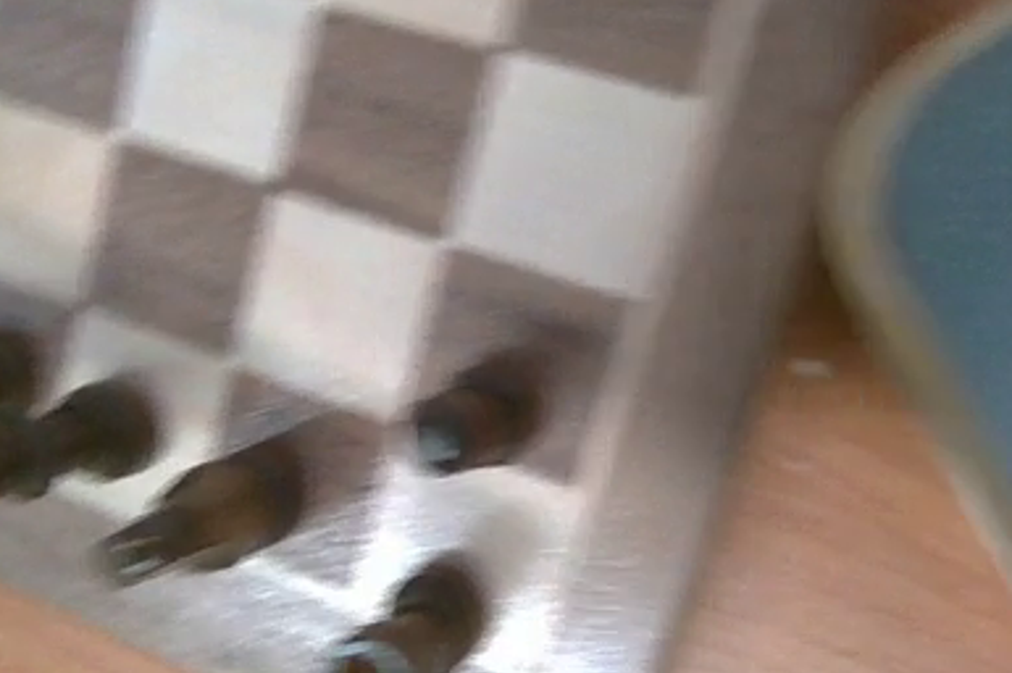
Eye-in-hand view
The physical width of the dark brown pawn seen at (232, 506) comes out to 0.015 m.
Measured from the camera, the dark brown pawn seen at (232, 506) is 0.149 m away.
